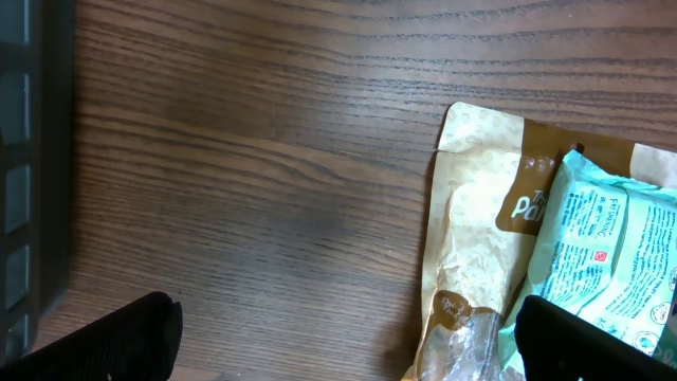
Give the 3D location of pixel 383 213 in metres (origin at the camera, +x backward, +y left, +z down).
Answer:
(-0.202, -0.026, 0.013)

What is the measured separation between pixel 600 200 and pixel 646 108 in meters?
0.068

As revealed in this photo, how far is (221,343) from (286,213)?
10.1cm

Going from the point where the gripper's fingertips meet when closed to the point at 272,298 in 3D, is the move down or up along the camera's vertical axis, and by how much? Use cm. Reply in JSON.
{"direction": "down", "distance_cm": 3.4}

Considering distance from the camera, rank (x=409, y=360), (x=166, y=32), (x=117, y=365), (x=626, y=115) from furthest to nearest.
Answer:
(x=409, y=360) → (x=626, y=115) → (x=166, y=32) → (x=117, y=365)

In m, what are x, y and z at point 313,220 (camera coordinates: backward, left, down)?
(-0.201, 0.015, 0.017)

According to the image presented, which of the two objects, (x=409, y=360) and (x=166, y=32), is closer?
(x=166, y=32)

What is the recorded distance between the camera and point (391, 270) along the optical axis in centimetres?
21.3

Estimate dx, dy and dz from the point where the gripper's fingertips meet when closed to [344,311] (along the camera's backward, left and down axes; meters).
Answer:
(-0.125, -0.004, 0.044)

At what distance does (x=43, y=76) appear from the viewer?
15.1 cm

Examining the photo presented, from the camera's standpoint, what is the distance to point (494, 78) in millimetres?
183

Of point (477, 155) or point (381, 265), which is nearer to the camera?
point (477, 155)

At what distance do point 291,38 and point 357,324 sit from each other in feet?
0.574

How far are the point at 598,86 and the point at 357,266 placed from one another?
0.169 metres

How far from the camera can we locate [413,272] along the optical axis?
0.703 feet

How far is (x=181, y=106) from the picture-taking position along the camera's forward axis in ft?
0.587

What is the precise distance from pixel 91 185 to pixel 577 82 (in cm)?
27.3

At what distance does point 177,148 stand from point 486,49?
0.172 meters

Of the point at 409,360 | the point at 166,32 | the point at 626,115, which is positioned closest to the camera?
the point at 166,32

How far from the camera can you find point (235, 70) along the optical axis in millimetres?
175

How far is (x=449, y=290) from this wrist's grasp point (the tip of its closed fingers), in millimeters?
117

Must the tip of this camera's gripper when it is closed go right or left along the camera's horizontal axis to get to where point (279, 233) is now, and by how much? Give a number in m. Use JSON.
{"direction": "left", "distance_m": 0.034}

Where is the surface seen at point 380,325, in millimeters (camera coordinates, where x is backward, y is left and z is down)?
(-225, -27, 88)

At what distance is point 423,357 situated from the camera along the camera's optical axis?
198mm

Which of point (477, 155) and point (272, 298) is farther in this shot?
point (272, 298)

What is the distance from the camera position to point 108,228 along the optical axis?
0.645 ft

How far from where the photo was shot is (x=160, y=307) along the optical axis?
0.089 meters
